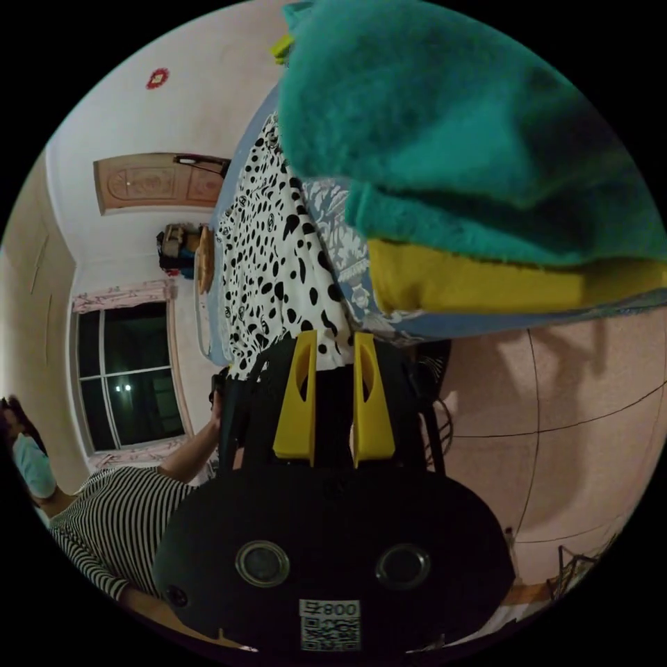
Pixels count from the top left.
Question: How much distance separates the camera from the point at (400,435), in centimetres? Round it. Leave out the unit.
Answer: 6

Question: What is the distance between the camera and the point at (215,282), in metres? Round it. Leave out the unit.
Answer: 0.98

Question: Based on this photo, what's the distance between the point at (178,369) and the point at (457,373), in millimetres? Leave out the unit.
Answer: 3758

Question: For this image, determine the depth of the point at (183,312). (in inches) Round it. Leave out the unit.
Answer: 112

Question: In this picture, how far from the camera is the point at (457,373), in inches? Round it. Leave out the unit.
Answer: 23

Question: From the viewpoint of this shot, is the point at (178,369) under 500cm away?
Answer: Yes.

